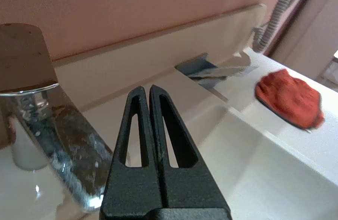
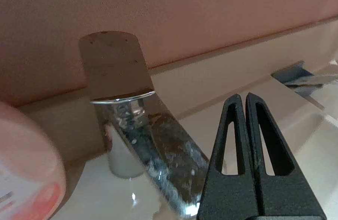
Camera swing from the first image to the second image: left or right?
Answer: left
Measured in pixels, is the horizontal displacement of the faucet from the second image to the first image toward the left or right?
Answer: left
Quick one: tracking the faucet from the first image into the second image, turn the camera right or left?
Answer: right
